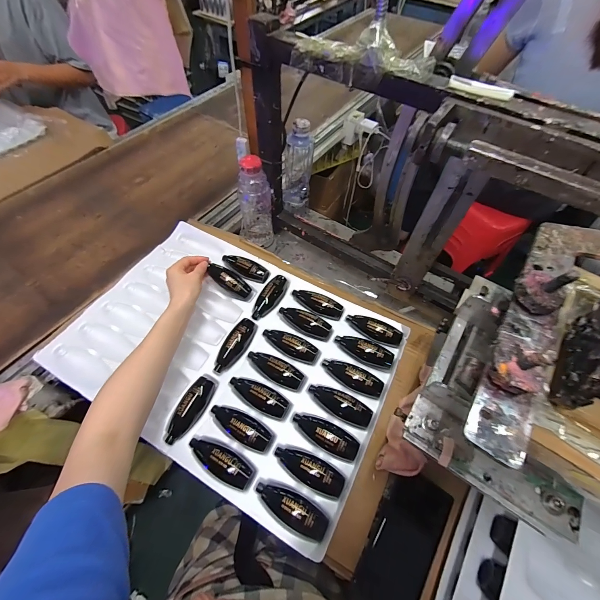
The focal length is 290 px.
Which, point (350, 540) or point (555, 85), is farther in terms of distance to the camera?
point (555, 85)

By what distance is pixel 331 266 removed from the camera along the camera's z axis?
2.120 feet

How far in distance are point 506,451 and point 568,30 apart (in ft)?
3.703

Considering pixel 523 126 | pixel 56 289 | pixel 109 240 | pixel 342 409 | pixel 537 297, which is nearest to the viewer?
pixel 537 297

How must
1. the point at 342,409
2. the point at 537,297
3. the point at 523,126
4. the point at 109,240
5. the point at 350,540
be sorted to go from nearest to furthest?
1. the point at 537,297
2. the point at 523,126
3. the point at 350,540
4. the point at 342,409
5. the point at 109,240

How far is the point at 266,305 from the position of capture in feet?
1.798

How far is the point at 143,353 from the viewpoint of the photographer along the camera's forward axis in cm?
40.1

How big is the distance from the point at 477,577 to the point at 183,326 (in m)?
0.495

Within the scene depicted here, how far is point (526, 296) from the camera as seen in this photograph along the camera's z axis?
204mm

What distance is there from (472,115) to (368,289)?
0.357m

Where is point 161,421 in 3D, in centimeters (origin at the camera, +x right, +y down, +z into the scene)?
(-21.5, 18.9, 45.1)

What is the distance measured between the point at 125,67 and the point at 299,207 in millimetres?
369

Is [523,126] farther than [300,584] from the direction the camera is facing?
No

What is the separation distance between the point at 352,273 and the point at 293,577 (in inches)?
20.45

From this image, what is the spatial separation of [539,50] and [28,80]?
1.652 meters

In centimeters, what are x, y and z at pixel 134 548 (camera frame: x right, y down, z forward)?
(-60.5, 91.1, 106.2)

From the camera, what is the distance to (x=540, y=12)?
0.784 m

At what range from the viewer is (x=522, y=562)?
29.6cm

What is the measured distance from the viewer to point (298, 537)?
0.377m

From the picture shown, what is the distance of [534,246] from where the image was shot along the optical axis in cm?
24.8

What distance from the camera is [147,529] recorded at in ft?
3.608

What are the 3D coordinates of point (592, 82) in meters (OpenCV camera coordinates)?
(0.778, -0.579, 0.769)

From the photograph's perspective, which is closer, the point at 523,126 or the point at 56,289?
the point at 523,126
